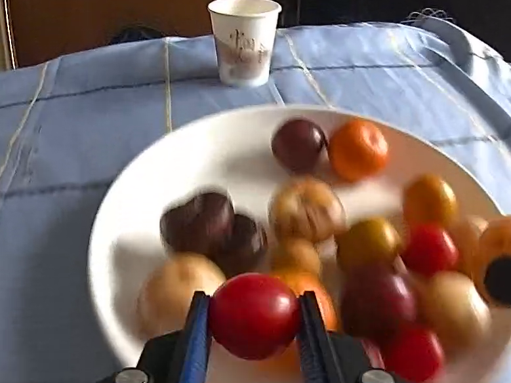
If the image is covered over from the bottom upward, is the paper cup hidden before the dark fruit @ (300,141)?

No.

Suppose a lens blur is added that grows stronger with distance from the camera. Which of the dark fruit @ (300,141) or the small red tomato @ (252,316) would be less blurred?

The small red tomato.

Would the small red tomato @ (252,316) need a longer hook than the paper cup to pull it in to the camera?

No.

